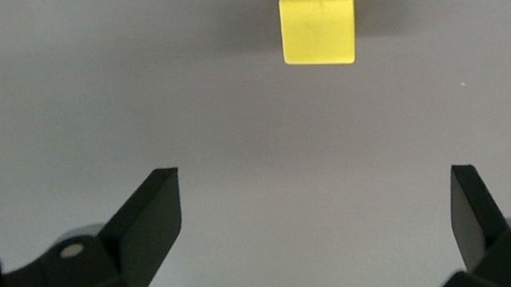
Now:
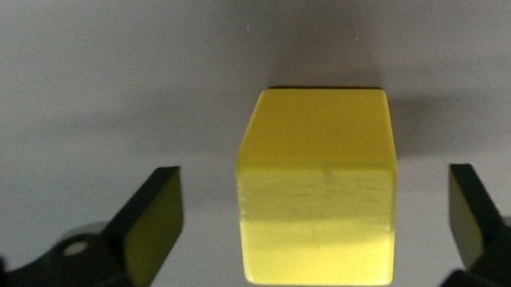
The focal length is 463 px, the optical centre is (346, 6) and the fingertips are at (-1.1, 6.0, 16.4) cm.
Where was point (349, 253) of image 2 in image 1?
[333, 45]
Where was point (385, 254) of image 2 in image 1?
[350, 45]
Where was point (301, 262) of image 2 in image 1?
[311, 51]
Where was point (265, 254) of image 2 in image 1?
[294, 47]
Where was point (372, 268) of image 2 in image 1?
[344, 53]
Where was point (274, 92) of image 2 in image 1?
out of view
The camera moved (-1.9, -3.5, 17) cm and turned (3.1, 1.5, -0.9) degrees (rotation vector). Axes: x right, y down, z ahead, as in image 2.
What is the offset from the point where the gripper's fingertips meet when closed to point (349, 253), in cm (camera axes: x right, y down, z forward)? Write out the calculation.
Match in image 1: (333, 45)
Lens distortion: small
With the camera's turn undone = (333, 45) rotated by (-3.1, -1.5, 0.9) degrees = (320, 70)
Parallax in y = 70 - 253 = -183 px
Pixels from centre = 70 - 6 = 64 px
Depth = (focal length * move down - pixels from centre * move ahead) / parallax = (463 * (-3.5) - 64 * 17) / (-183) = (-1620.5 - 1088) / (-183) = -2708.5 / (-183) = 14.8 cm
Right of the camera = (x - centre x) * depth / focal length = (349 - 346) * 14.8 / 463 = 0.1 cm
Down from the camera = (y - centre y) * depth / focal length = (253 - 6) * 14.8 / 463 = 7.9 cm
From the fingertips = (right, down, depth) - fingertips = (0.1, 7.9, 14.8) - (-1.1, 6.0, 16.4) = (1.2, 1.9, -1.6) cm
Is that point where the fingertips would close? no
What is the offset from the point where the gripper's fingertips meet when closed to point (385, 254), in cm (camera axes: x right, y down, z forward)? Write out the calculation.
Match in image 1: (350, 45)
Lens distortion: small
With the camera's turn undone = (350, 45) rotated by (-3.1, -1.5, 0.9) degrees = (337, 70)
Parallax in y = 70 - 254 = -184 px
Pixels from centre = 70 - 6 = 64 px
Depth = (focal length * move down - pixels from centre * move ahead) / parallax = (463 * (-3.5) - 64 * 17) / (-184) = (-1620.5 - 1088) / (-184) = -2708.5 / (-184) = 14.7 cm
Right of the camera = (x - centre x) * depth / focal length = (385 - 346) * 14.7 / 463 = 1.2 cm
Down from the camera = (y - centre y) * depth / focal length = (254 - 6) * 14.7 / 463 = 7.9 cm
From the fingertips = (right, down, depth) - fingertips = (1.2, 7.9, 14.7) - (-1.1, 6.0, 16.4) = (2.3, 1.9, -1.7) cm
Is that point where the fingertips would close? maybe
